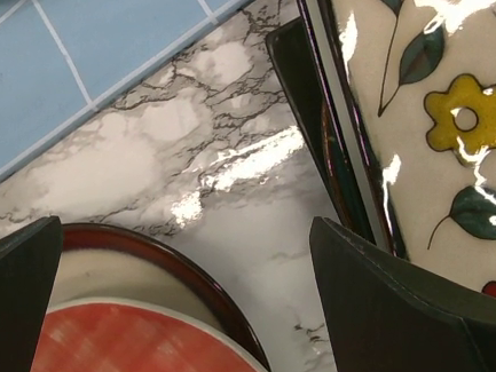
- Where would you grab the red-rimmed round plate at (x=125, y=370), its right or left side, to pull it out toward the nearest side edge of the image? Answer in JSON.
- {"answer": "left"}
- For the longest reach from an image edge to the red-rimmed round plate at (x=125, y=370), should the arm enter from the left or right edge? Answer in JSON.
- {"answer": "right"}
